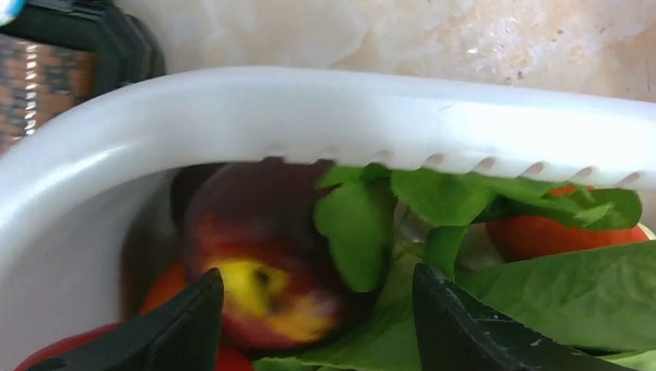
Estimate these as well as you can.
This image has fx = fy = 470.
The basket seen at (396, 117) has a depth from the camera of 9.9cm.
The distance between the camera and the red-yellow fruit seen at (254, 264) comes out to 14.6cm.
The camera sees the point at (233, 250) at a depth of 14.6cm.
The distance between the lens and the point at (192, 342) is 10.8cm.
